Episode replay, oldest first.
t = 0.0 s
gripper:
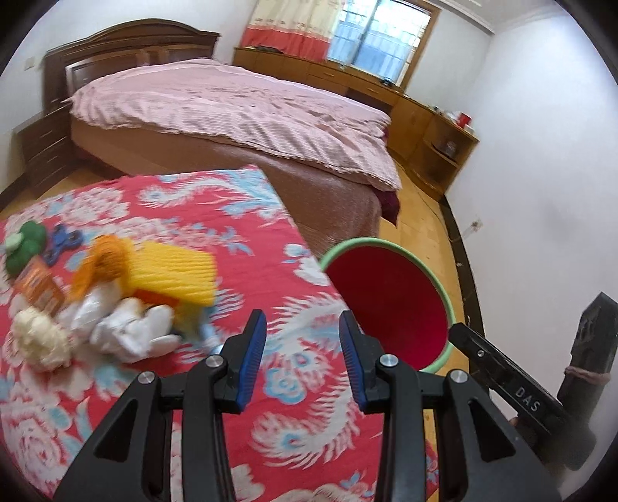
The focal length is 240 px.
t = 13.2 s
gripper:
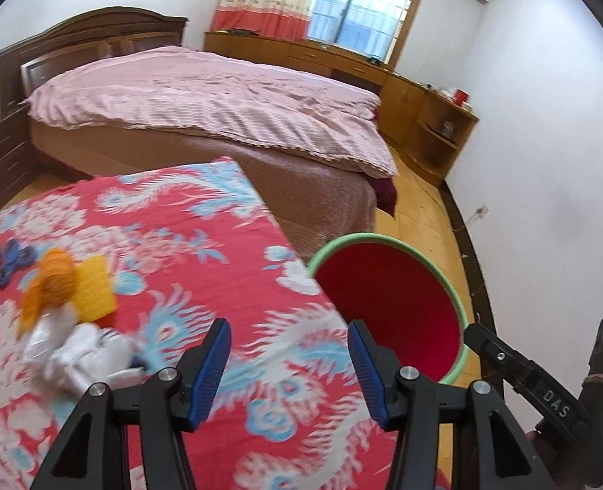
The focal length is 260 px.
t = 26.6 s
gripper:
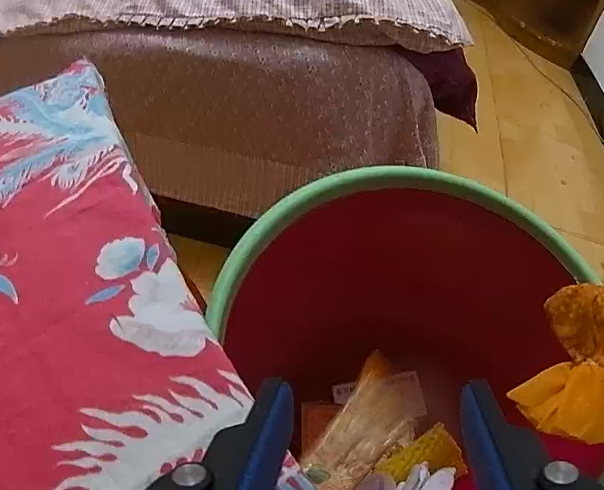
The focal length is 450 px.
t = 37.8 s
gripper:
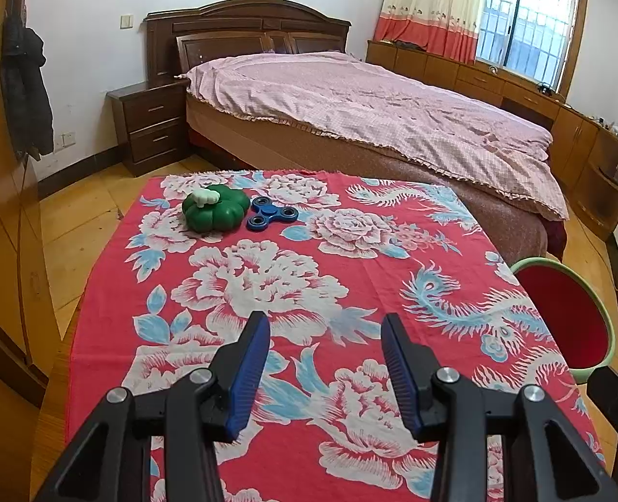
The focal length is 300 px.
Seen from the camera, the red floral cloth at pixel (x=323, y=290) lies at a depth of 31.8 centimetres.
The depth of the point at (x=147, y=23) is 125.7 centimetres.
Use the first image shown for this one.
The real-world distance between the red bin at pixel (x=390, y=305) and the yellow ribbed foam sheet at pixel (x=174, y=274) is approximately 41.9 centimetres.
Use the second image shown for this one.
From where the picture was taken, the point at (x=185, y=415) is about 5.8 centimetres away.
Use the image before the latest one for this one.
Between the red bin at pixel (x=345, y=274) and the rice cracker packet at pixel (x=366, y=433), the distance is 15.9 centimetres.
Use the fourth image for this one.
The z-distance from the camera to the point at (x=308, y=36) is 218.8 centimetres.
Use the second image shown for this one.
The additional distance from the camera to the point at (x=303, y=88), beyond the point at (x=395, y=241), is 88.7 centimetres.
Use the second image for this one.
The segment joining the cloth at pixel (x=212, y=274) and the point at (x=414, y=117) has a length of 272.7 centimetres.
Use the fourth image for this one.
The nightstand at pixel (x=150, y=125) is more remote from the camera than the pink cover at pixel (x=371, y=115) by 43.2 centimetres.
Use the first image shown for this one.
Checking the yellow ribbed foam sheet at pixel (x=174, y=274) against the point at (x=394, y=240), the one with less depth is the yellow ribbed foam sheet at pixel (x=174, y=274).
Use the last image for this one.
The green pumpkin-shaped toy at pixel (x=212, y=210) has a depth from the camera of 37.0 centimetres.
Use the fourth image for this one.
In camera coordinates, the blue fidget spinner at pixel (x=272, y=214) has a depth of 40.3 centimetres.
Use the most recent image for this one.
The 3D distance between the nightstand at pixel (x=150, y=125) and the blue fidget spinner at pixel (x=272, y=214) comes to 150.6 centimetres.
